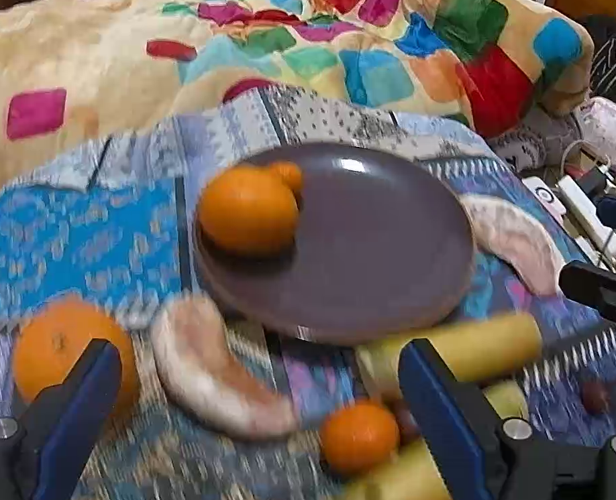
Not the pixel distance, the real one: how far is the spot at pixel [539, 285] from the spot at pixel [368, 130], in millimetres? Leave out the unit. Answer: 269
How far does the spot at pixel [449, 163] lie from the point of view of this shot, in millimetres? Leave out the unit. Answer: 367
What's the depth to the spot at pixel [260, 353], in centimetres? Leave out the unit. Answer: 23.0
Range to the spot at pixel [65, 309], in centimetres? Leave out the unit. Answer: 18.2
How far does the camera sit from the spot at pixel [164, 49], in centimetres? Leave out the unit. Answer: 55.8
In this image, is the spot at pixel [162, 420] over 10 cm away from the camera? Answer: Yes
